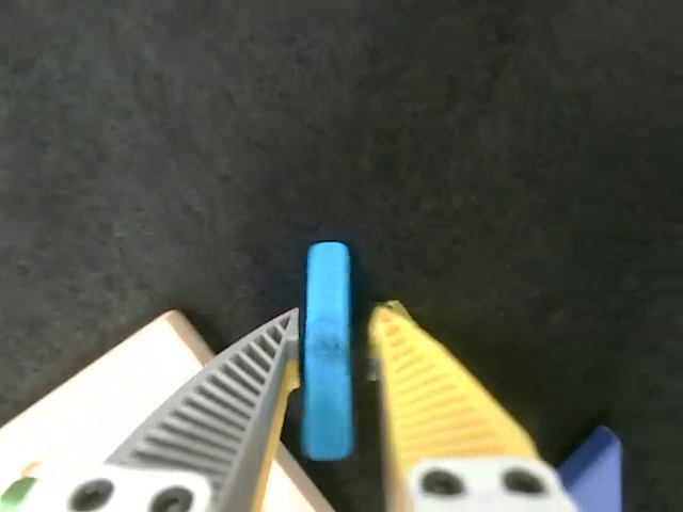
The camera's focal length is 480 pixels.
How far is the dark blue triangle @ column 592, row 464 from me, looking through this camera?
around 4.6 in
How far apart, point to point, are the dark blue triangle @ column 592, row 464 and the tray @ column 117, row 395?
around 4.4 in
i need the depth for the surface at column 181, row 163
around 4.1 in
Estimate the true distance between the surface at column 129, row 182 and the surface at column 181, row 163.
around 0.5 in
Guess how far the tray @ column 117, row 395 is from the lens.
around 4.4 in
